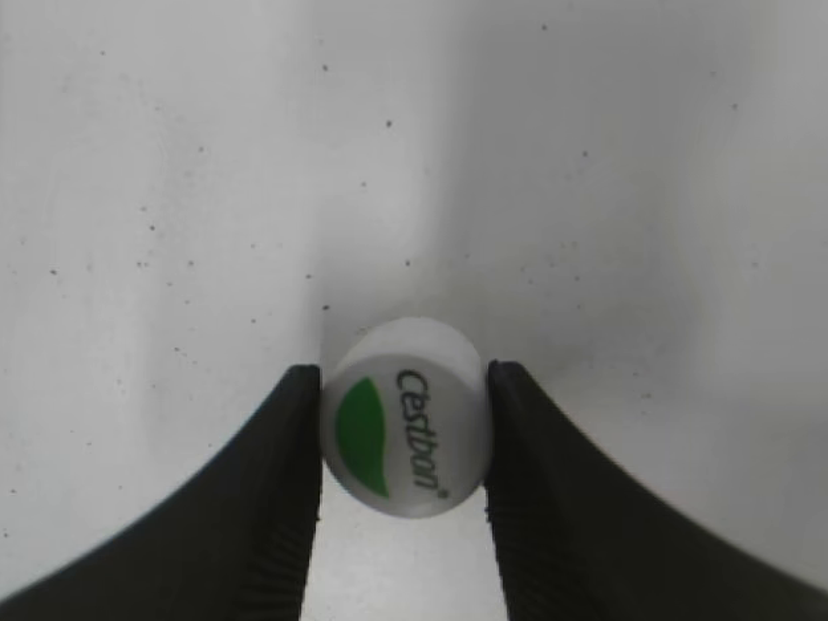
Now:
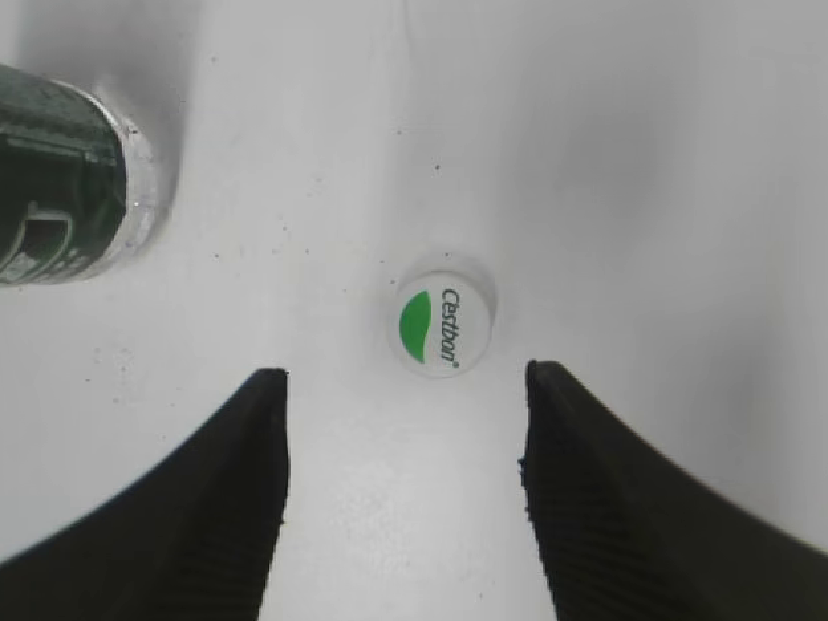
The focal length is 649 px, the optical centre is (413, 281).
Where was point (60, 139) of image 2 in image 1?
out of view
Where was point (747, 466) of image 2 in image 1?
out of view
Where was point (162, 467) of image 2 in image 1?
on the gripper
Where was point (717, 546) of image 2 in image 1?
on the gripper
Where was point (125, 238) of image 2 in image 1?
out of view
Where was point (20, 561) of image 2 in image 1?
on the gripper
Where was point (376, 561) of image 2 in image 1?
out of view
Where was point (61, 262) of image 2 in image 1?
out of view
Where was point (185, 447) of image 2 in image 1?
on the gripper
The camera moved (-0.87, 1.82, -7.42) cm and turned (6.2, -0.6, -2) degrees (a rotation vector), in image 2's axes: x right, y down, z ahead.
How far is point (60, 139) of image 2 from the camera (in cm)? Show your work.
Match in image 1: out of view, so can't triangulate
Depth by eye ≈ 15.5 cm
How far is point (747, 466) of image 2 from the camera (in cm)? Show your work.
Match in image 1: out of view, so can't triangulate
Depth by eye ≈ 19.4 cm
